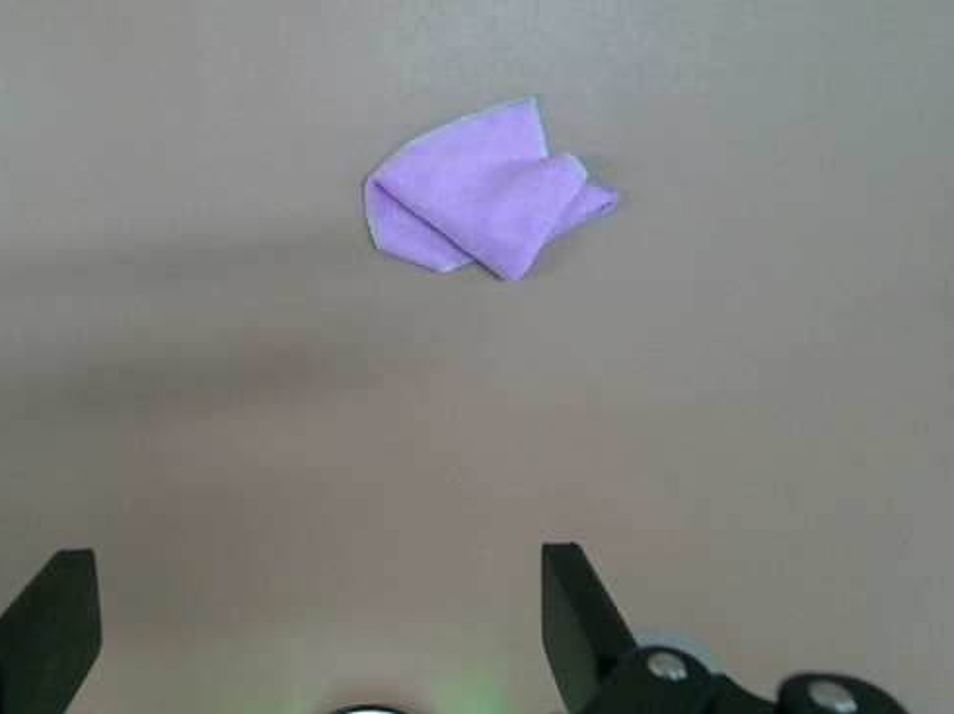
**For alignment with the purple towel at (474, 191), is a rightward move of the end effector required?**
Yes

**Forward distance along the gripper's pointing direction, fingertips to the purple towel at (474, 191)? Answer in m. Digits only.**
0.432

